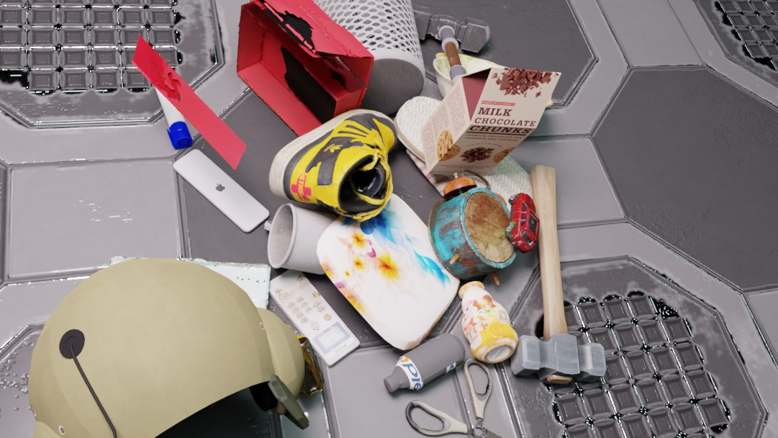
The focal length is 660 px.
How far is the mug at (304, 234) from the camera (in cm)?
85.5
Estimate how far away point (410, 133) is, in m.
0.96
